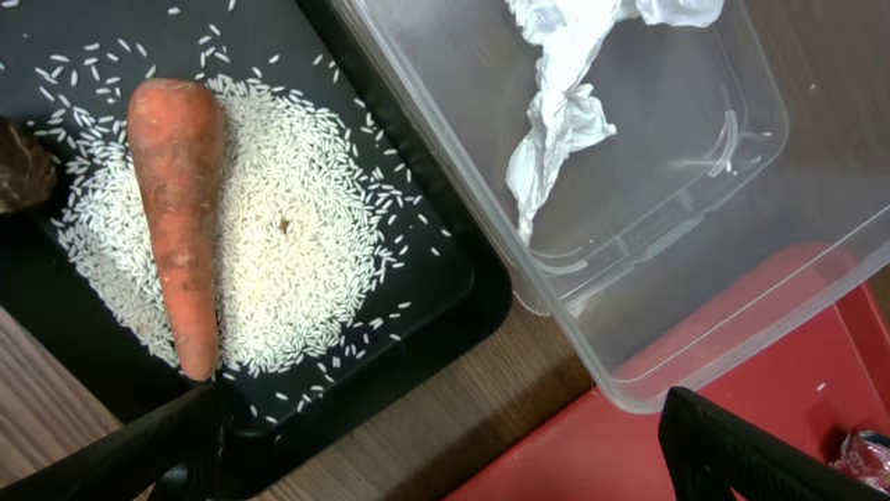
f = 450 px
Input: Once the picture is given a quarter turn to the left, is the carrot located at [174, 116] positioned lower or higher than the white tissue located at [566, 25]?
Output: Lower.
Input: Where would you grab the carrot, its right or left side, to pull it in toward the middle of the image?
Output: Right.
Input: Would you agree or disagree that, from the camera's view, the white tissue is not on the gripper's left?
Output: Agree.
